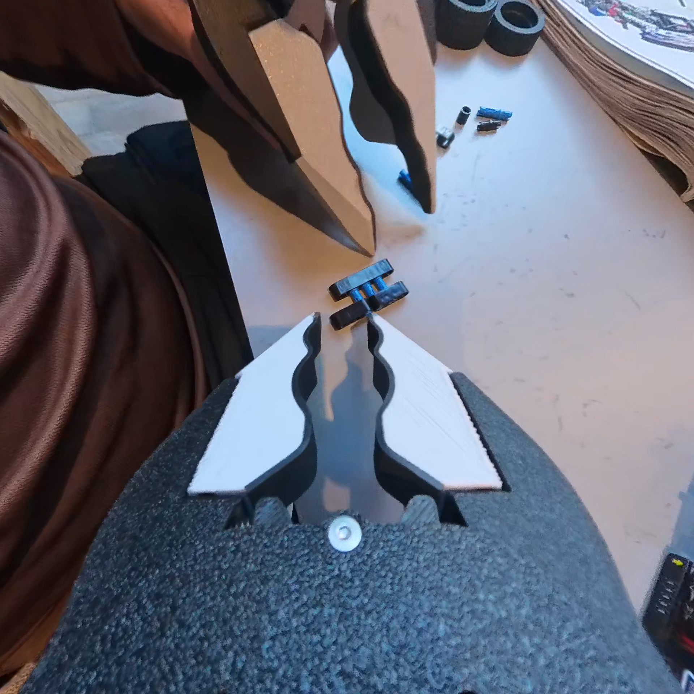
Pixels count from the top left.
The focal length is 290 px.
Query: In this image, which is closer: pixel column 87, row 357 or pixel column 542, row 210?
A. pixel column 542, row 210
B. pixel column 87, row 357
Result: B.
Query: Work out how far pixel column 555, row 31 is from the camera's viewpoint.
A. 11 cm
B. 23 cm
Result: B.
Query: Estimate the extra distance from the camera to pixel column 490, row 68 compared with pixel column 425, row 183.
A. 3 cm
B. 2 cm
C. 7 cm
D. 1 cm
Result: C.
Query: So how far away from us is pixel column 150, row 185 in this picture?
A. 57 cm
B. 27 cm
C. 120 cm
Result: B.
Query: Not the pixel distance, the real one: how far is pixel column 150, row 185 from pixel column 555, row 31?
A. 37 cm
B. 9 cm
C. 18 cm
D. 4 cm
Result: A.
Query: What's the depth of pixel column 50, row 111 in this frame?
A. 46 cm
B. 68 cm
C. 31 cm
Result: B.
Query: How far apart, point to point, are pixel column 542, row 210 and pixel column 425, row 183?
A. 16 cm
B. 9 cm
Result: B.
